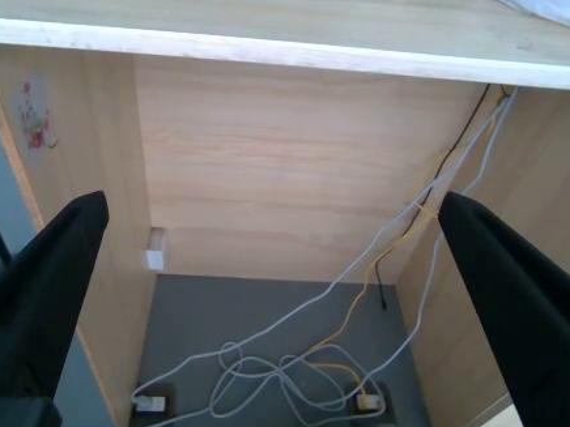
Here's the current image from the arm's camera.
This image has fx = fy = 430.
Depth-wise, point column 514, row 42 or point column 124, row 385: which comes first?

Point column 514, row 42.

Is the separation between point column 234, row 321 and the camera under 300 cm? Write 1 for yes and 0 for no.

1

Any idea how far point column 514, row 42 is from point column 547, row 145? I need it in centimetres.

Roughly 54 cm.

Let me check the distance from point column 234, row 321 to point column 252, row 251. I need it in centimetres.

Roughly 21 cm.

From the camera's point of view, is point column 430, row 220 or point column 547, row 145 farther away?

Point column 430, row 220.

